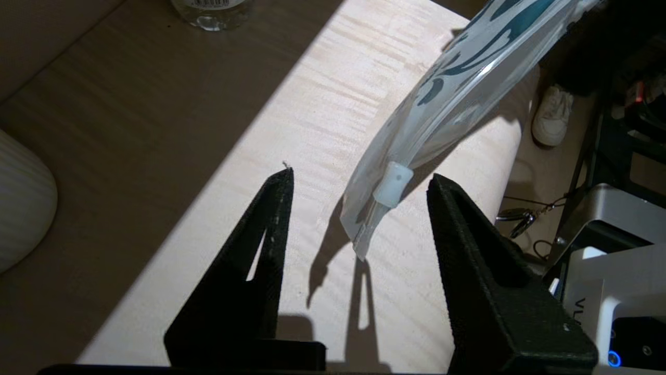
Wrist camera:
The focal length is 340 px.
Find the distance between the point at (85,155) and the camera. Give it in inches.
8.9 inches.
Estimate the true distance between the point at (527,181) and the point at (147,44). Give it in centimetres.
120.0 centimetres.
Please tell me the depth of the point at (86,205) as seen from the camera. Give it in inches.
8.5 inches.
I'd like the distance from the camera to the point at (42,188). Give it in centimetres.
19.8 centimetres.
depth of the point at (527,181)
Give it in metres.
1.149 metres.
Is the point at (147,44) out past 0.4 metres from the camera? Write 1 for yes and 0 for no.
0
